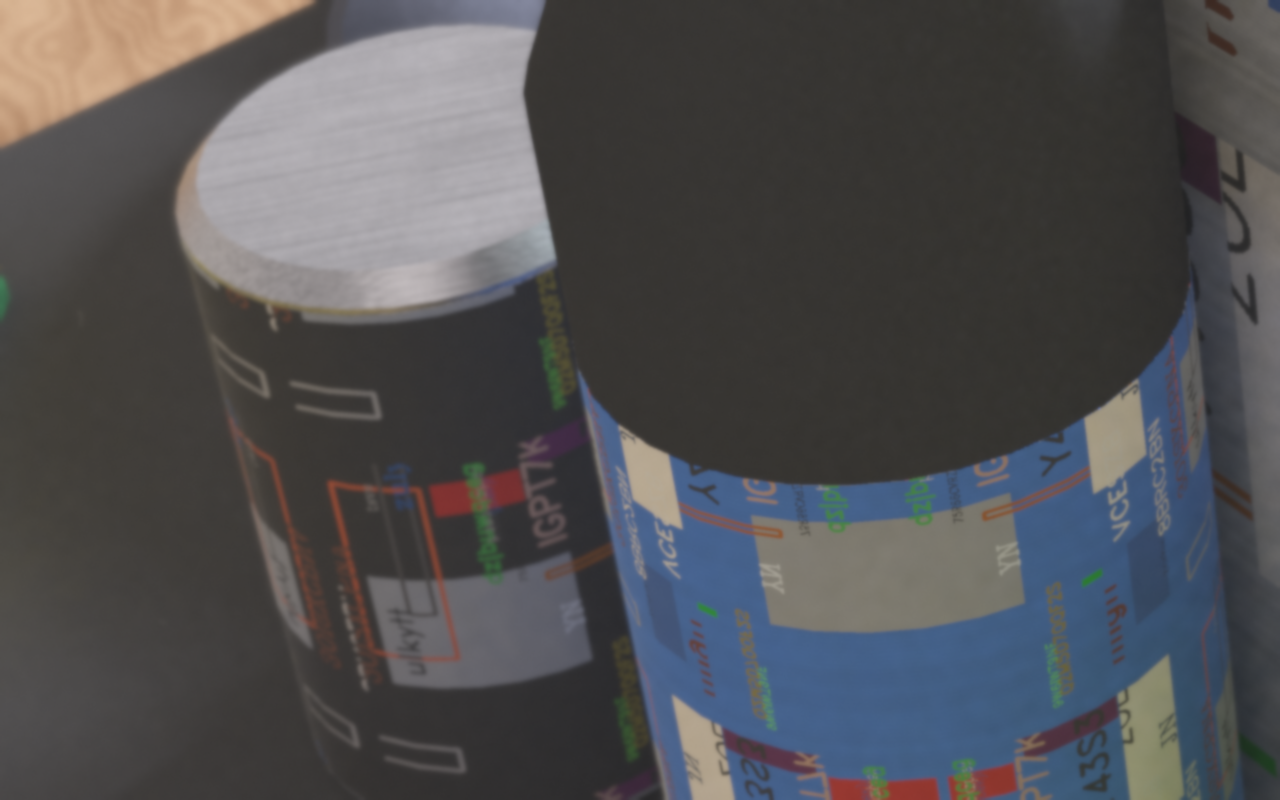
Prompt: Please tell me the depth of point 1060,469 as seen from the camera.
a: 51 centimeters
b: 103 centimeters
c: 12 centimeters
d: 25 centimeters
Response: a

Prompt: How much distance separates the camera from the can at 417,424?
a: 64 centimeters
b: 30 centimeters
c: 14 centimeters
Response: a

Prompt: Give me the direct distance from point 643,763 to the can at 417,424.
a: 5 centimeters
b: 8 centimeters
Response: b

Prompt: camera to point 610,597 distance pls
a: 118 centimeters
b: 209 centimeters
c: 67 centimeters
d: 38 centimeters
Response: c

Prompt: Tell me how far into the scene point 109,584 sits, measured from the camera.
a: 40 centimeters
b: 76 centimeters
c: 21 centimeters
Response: b

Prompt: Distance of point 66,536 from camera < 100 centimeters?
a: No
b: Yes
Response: b

